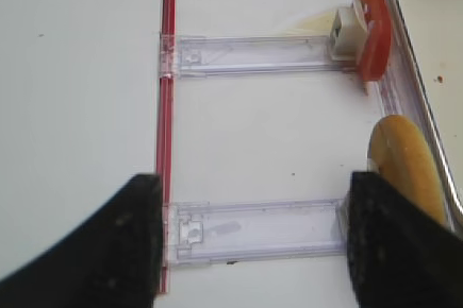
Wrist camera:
Q: Locate the tomato slice with one point.
A: <371, 43>
